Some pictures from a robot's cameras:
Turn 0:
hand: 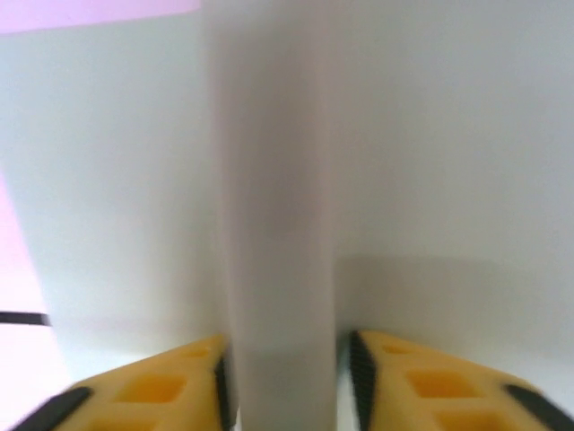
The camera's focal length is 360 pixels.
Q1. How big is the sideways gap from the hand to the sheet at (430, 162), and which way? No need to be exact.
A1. right: 1in

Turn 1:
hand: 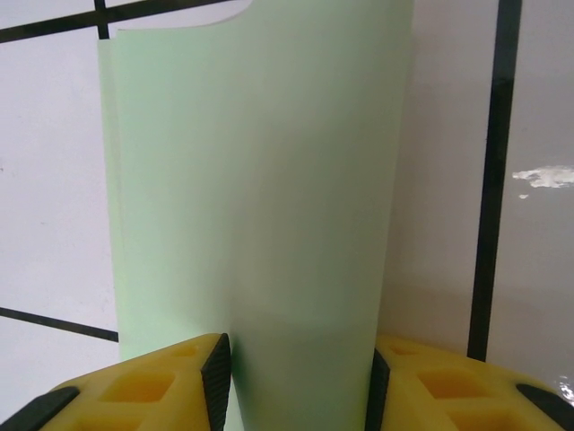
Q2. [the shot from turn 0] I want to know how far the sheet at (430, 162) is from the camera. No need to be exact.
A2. 3in

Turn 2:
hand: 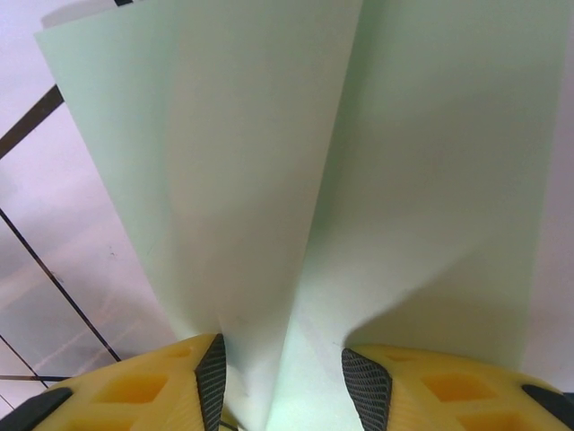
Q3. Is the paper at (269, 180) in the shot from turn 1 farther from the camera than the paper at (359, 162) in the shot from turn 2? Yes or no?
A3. yes

